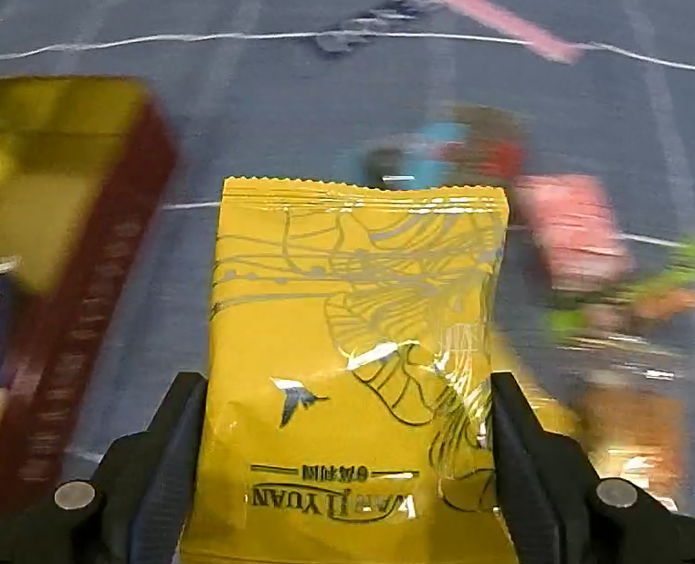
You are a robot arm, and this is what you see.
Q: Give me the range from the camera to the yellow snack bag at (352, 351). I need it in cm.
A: 11.2 cm
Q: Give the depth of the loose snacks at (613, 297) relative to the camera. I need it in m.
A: 0.199 m
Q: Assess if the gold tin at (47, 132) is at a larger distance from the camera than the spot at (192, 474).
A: yes
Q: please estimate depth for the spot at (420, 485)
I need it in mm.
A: 103 mm
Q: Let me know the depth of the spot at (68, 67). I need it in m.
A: 0.330 m
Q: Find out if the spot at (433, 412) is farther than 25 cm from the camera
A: no
